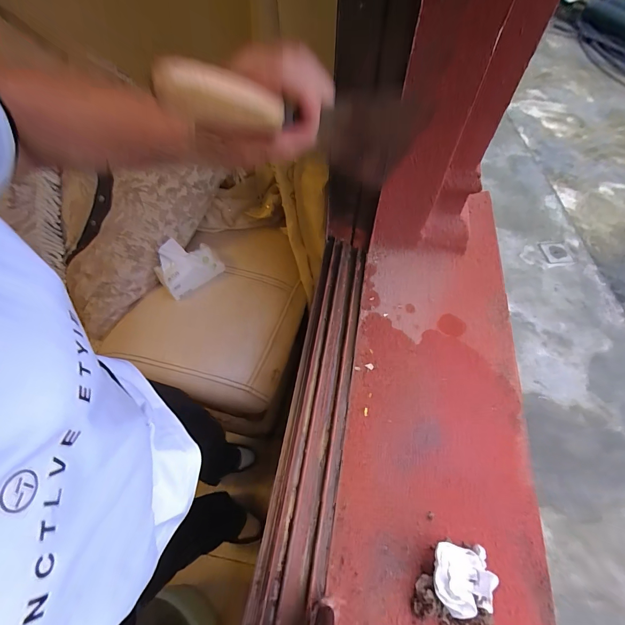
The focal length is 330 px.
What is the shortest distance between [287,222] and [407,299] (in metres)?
0.513

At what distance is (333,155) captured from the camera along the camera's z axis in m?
0.307

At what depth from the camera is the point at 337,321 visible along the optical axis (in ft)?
1.753

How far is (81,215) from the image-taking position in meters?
0.855

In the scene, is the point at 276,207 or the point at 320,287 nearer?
the point at 320,287

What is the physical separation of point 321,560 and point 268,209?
843mm

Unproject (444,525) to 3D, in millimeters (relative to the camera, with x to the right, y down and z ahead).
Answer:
(161, 260, 401)

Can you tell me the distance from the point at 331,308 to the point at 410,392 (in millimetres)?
179

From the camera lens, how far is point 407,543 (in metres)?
0.392

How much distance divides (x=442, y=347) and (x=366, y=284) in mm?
164

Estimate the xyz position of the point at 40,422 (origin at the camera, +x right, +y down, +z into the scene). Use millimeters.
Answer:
(-140, 57, 169)

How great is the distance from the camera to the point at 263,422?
3.031 ft

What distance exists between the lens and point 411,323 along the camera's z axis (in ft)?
1.799

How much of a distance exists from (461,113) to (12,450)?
531 mm

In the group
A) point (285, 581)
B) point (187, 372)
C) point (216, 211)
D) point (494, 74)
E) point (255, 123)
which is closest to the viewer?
point (255, 123)

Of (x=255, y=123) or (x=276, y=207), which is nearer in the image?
(x=255, y=123)

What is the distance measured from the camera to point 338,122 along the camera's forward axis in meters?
0.253

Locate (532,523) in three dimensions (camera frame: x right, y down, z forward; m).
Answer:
(0.271, 0.260, 0.404)

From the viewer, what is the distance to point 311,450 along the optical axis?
0.429 metres

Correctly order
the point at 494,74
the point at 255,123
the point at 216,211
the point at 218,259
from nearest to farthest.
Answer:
1. the point at 255,123
2. the point at 494,74
3. the point at 218,259
4. the point at 216,211

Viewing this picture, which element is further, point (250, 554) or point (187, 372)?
point (250, 554)

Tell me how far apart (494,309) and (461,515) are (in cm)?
32.3

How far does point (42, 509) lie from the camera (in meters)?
0.165
